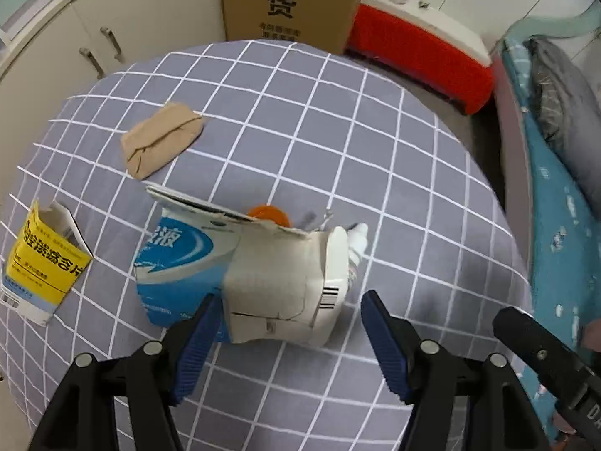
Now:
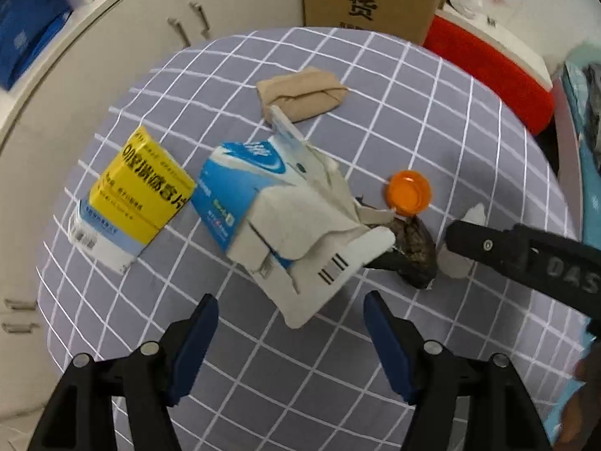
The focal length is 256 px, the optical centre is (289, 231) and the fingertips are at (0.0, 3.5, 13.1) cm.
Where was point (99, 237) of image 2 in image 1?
[20, 299]
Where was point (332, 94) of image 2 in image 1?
[187, 128]
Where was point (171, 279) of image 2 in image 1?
[76, 330]
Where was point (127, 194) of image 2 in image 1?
[33, 267]
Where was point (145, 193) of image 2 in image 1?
[46, 265]
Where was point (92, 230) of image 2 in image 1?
[13, 294]
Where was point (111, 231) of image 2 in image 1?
[28, 295]
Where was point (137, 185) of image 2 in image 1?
[39, 259]
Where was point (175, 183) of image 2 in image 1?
[69, 257]
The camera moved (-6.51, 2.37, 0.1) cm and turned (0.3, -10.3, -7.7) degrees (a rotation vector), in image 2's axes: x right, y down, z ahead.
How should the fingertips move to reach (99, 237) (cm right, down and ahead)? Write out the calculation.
Same point in image 1: (20, 299)
Lens distortion: too large to triangulate
Depth ≈ 14.2 cm
Right of the camera ≈ -13.2 cm
Down from the camera ≈ 0.4 cm
Offset = (right, down, depth) − fingertips = (-13.2, 0.4, 14.2) − (0.0, 3.5, 13.1) = (-13.2, -3.1, 1.1) cm
Between the fingers? no
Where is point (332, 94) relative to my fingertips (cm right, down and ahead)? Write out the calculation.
Same point in image 1: (187, 128)
Lens distortion: too large to triangulate
Depth ≈ 17.3 cm
Right of the camera ≈ 3.3 cm
Down from the camera ≈ -10.4 cm
Offset = (right, down, depth) − fingertips = (3.3, -10.4, 17.3) − (0.0, 3.5, 13.1) = (3.3, -13.9, 4.2) cm
Between the fingers? no
